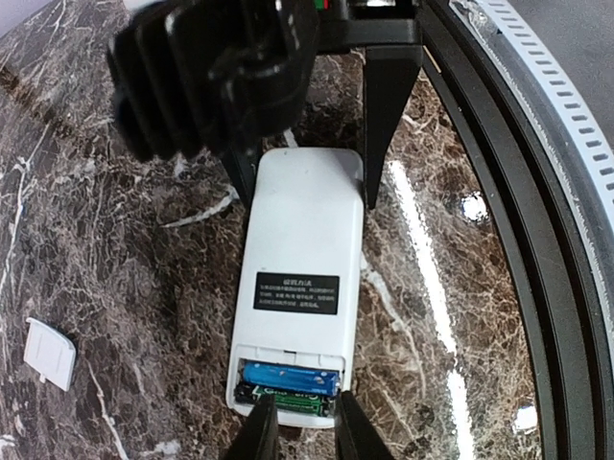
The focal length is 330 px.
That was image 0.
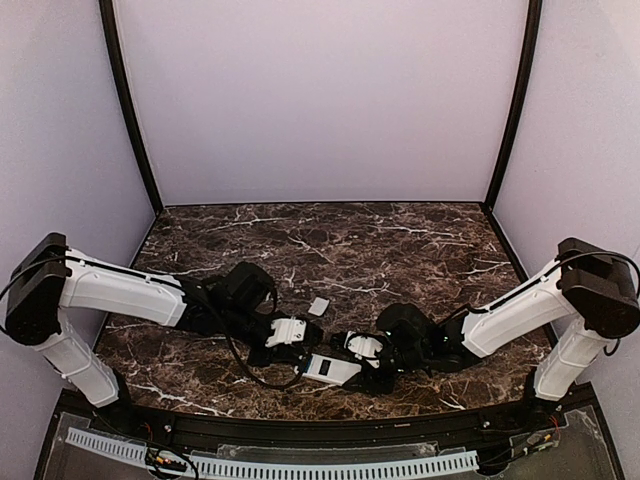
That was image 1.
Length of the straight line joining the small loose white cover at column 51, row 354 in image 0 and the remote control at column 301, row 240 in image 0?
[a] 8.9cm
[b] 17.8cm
[b]

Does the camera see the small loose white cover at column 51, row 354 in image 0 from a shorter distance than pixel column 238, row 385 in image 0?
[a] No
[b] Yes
[a]

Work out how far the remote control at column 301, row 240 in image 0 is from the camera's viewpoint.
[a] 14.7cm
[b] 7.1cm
[a]

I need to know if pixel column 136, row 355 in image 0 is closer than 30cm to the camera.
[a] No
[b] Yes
[b]

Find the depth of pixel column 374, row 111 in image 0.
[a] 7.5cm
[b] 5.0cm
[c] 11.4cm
[c]

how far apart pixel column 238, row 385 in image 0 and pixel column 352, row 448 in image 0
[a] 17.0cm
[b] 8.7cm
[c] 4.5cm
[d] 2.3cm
[b]

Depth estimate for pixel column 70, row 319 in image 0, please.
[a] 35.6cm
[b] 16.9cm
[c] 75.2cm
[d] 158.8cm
[b]

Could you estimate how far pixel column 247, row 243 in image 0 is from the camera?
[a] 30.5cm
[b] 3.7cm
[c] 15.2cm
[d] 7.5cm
[c]

